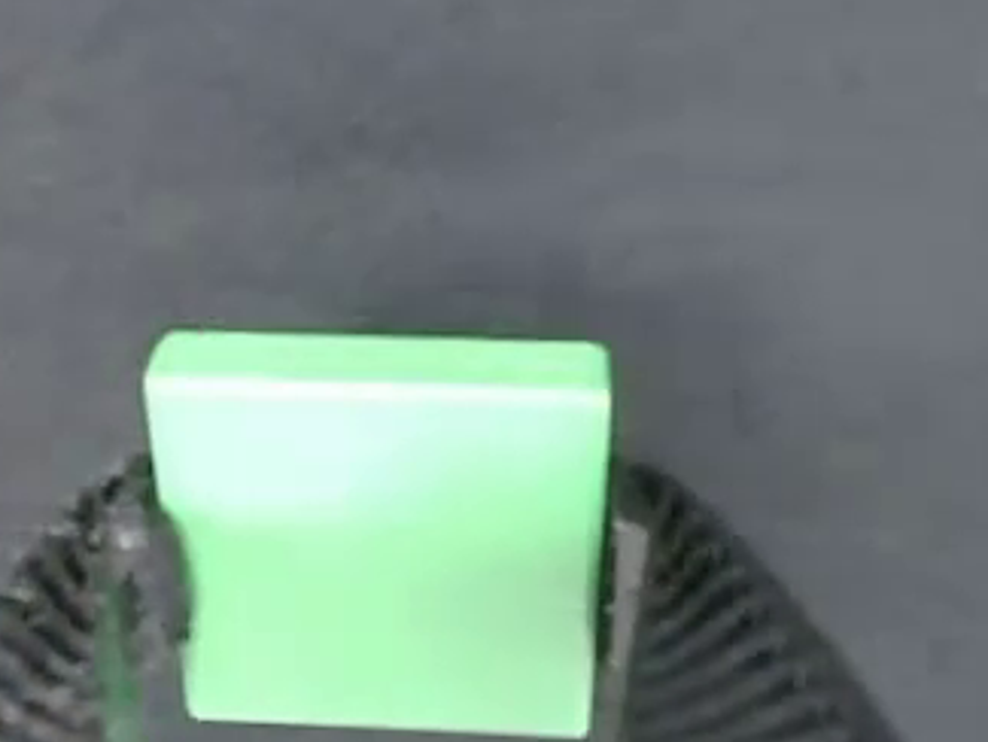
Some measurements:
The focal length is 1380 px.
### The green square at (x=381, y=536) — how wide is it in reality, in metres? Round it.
roughly 0.04 m

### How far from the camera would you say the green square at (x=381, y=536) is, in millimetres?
roughly 121 mm

